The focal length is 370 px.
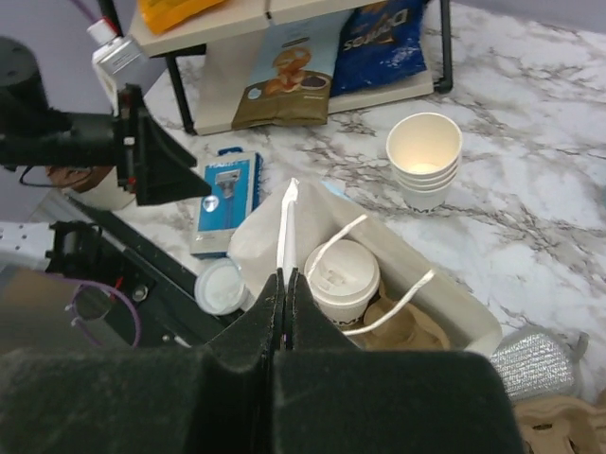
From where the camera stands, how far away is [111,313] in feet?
2.207

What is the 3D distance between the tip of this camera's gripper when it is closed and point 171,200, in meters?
0.311

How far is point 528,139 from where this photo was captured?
584 mm

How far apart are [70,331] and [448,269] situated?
67.2cm

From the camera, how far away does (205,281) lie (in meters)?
0.628

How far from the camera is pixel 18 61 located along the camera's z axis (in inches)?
11.96

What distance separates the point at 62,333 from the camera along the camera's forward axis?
684 mm

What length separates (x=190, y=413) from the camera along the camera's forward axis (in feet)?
0.115

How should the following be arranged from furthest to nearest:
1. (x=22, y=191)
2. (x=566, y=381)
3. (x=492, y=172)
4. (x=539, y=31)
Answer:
(x=22, y=191) → (x=539, y=31) → (x=492, y=172) → (x=566, y=381)

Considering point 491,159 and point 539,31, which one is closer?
point 491,159

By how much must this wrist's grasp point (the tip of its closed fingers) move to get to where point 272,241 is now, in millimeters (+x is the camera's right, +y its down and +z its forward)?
(-27, -7, 223)

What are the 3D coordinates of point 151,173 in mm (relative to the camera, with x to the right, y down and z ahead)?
(-163, -59, 391)

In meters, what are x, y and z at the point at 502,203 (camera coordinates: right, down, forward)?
(0.298, -0.038, 0.560)

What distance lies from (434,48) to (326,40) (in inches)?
8.02

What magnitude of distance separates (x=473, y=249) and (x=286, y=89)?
16.70 inches

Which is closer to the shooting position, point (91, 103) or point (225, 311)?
point (225, 311)

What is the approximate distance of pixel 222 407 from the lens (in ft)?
0.152

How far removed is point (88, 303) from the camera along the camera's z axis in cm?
69.5

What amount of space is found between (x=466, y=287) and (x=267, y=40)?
1.992ft

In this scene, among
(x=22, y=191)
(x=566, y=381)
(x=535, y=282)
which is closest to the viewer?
(x=566, y=381)

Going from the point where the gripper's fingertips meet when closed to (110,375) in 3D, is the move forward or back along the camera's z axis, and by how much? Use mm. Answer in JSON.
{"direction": "back", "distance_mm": 117}

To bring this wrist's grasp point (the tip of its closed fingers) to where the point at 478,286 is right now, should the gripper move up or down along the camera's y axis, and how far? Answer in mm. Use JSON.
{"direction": "down", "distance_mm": 62}

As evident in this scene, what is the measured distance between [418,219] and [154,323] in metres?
0.479

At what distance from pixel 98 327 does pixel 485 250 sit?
66.9 cm

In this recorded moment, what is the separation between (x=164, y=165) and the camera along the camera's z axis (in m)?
0.395

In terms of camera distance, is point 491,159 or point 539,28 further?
point 539,28

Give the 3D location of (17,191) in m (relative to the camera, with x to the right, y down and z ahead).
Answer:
(-0.611, -0.079, 0.779)
